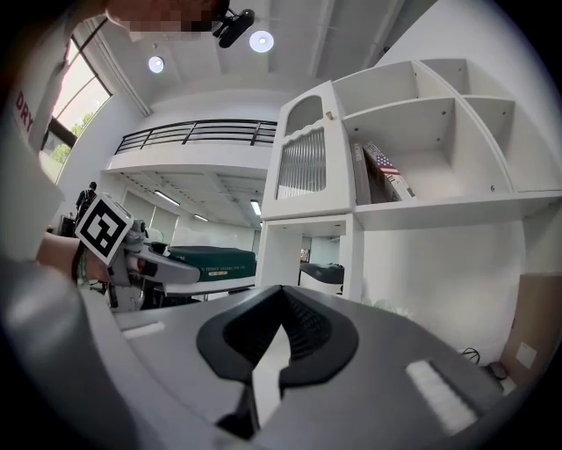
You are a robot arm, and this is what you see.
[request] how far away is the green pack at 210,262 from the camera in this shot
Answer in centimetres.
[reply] 18.7 cm.
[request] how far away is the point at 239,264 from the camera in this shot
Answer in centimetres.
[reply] 22.5 cm.
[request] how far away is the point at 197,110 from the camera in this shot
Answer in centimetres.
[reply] 236.5 cm.
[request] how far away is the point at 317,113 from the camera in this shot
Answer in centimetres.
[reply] 41.4 cm.
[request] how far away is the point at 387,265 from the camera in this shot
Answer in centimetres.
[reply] 76.2 cm.
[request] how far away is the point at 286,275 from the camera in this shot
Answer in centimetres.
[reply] 50.1 cm.
